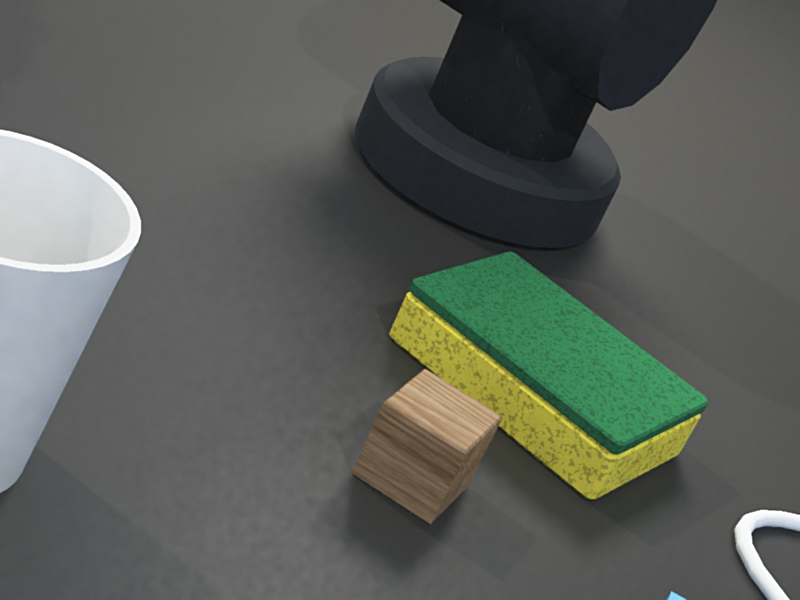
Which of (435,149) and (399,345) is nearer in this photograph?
(399,345)

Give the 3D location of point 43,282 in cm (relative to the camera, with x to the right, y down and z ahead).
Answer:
(-9.6, -0.5, 43.1)

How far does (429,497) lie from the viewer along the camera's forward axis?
21.77 inches

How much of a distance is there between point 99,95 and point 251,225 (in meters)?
0.109

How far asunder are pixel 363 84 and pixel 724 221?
0.214 m

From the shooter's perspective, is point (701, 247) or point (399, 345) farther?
point (701, 247)

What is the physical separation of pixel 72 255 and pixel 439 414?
0.463 ft

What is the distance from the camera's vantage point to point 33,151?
48.4cm

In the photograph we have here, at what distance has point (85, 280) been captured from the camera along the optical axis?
44.0cm

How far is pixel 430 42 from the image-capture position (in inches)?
37.51

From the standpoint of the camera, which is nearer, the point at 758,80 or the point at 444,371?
the point at 444,371

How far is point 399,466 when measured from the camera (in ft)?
1.819

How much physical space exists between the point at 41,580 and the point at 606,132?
55.1cm

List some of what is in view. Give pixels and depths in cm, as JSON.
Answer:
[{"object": "cube", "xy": [426, 445], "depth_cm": 54.7}]

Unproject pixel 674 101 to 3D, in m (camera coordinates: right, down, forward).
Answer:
(0.176, -0.127, 1.027)

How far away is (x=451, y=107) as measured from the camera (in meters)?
0.768

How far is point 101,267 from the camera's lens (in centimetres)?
44.1

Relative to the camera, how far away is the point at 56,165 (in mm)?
486
